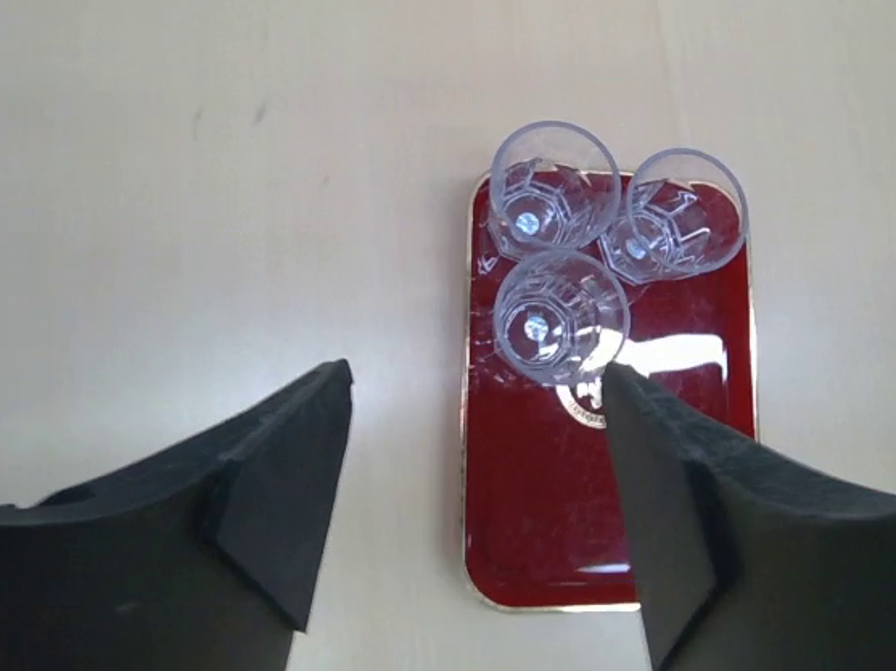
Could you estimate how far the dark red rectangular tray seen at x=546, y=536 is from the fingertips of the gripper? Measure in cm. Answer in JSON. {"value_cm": 22.0}
